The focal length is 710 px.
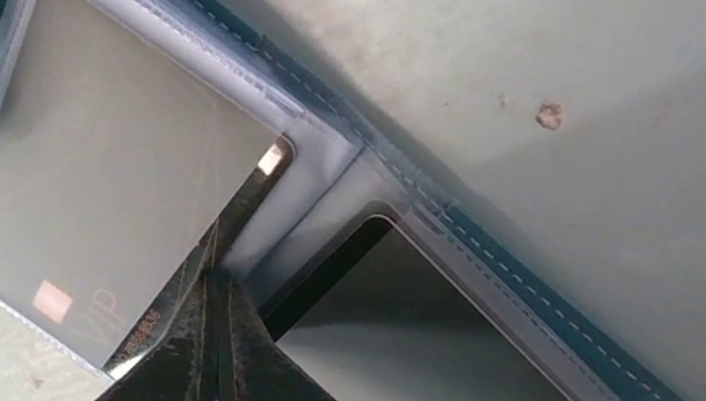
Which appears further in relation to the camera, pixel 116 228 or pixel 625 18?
pixel 116 228

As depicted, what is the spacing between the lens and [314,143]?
12.3cm

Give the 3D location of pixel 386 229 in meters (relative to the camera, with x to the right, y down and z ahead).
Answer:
(0.005, 0.005, 0.128)

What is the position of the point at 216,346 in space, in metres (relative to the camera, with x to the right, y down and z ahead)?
(-0.021, 0.022, 0.105)

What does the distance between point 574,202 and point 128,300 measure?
9.3 centimetres

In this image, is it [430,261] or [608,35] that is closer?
[608,35]

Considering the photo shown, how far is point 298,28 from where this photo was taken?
0.123 m

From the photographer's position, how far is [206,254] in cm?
13.9

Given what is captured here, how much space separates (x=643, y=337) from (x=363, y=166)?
5.4 cm

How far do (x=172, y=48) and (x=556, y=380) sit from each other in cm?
8.9

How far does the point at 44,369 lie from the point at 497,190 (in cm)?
14.2

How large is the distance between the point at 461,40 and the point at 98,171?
0.073 meters

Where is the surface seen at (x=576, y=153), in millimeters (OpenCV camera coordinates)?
(33, -7, 116)

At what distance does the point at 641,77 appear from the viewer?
0.109 meters

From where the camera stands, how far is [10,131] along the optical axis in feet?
0.451

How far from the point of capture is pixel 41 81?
0.426 ft

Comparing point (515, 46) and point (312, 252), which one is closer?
point (515, 46)

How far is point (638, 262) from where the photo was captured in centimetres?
12.0

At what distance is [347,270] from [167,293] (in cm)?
4.1

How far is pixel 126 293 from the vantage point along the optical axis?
15.1cm

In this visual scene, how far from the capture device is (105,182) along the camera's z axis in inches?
5.41
